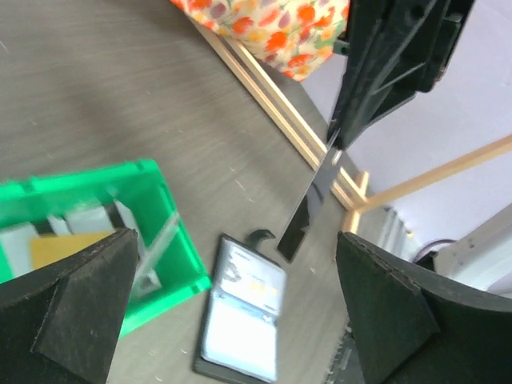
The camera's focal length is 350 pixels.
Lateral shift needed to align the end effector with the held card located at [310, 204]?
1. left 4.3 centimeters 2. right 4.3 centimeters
2. right 4.3 centimeters
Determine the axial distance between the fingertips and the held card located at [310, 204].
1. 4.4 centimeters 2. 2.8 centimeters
1. 4.4 centimeters
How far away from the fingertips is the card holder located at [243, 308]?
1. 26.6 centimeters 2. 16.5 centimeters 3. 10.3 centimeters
1. 26.6 centimeters
